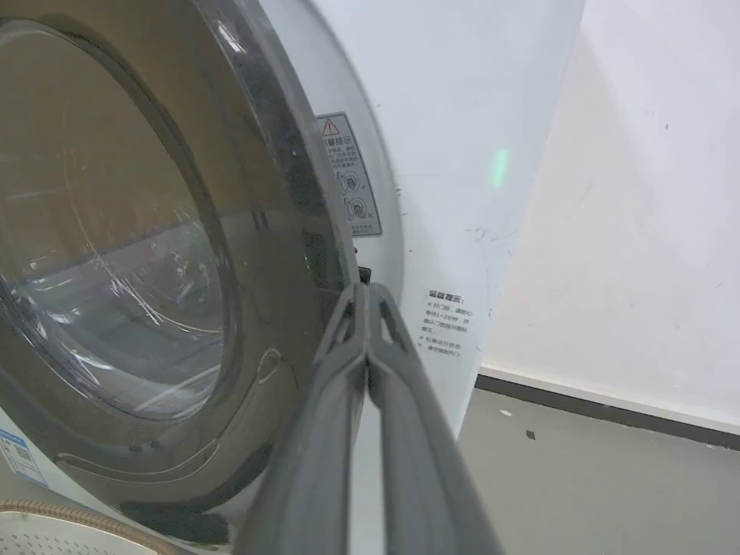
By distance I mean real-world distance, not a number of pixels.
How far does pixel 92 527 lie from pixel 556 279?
2.633 ft

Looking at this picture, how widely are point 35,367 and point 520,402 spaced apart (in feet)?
2.911

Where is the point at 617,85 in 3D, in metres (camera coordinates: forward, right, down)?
(0.580, 0.387, -0.300)

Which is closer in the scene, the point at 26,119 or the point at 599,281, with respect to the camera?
the point at 26,119

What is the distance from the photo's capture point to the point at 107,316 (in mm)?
378

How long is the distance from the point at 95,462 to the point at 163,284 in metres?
0.173

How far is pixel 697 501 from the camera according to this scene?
0.688 m

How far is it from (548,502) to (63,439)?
2.392 feet

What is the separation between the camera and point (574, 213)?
0.680m

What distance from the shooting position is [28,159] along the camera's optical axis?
0.307m

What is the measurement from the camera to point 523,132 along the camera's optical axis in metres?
0.197

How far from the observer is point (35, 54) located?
0.242 metres

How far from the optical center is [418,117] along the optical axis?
20.6cm

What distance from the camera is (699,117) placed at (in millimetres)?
573

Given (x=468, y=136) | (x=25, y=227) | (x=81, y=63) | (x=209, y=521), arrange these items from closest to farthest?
(x=468, y=136) < (x=81, y=63) < (x=209, y=521) < (x=25, y=227)

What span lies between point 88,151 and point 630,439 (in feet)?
3.463

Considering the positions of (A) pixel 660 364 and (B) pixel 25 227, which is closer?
(B) pixel 25 227

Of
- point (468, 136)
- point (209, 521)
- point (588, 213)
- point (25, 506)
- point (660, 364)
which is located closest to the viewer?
point (468, 136)

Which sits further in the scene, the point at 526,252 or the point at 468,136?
the point at 526,252

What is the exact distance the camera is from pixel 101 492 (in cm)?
33.4

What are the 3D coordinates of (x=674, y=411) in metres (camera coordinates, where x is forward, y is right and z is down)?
(0.801, 0.653, 0.287)

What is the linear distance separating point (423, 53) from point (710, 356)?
88.5cm

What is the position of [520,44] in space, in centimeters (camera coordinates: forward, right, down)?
(18.1, 7.3, -11.3)
